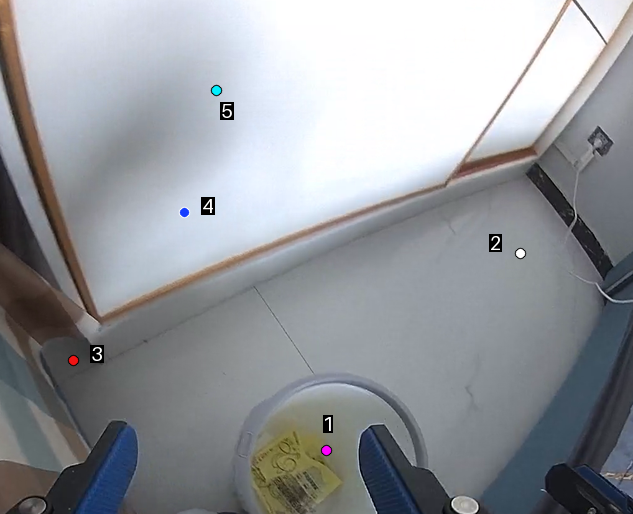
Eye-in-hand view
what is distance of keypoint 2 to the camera Somewhere near 1044 millimeters.
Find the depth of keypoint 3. Its depth is about 488 millimeters.
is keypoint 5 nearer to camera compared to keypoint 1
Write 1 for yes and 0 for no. 1
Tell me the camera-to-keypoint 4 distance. 398 millimeters.
